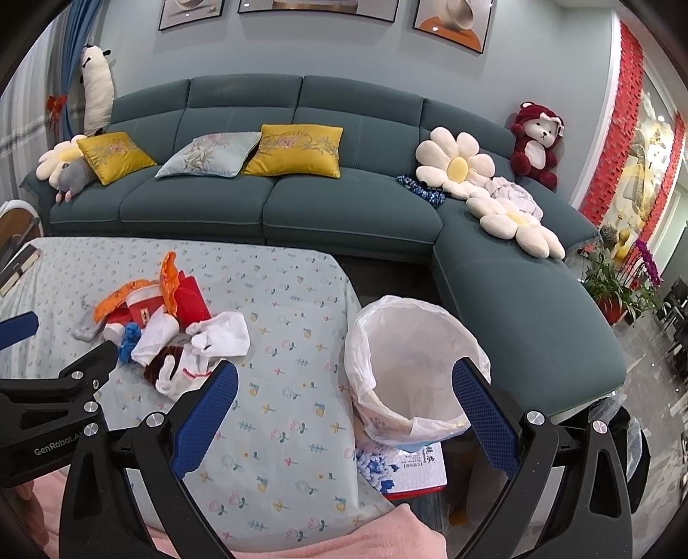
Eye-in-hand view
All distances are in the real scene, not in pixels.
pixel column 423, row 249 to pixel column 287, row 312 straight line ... 29.1 inches
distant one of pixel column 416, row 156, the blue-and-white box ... pixel column 416, row 156
